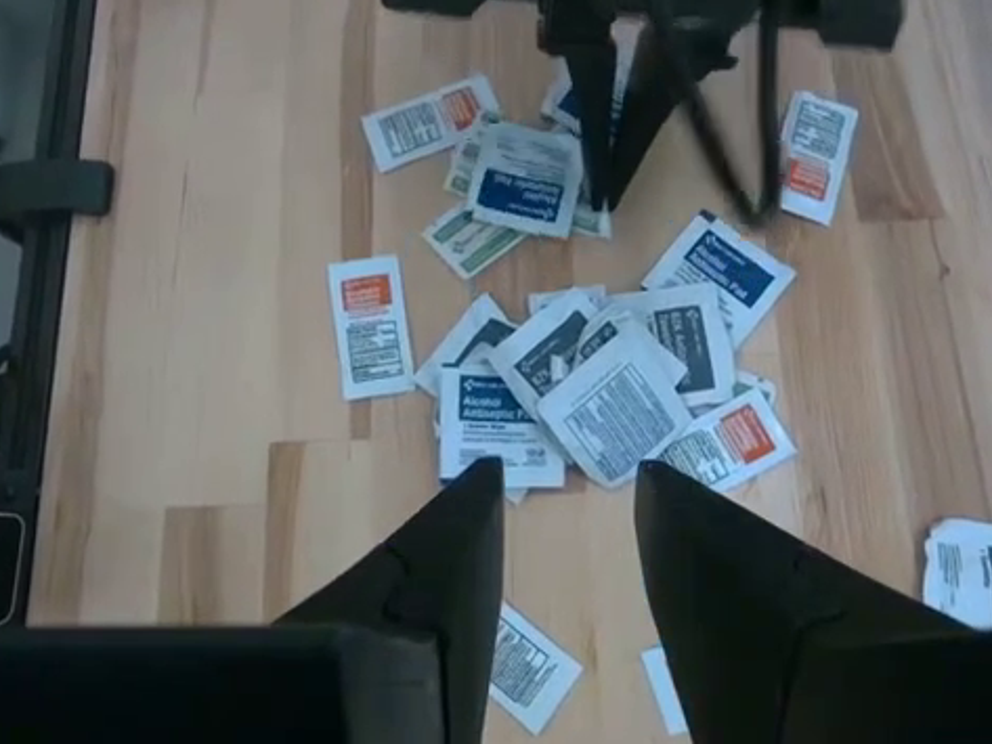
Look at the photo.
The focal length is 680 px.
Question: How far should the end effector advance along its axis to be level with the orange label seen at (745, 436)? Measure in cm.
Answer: I'd say 15.9 cm.

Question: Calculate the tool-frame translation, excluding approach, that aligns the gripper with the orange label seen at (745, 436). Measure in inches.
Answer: Shift 3.5 in to the right and 2.8 in down.

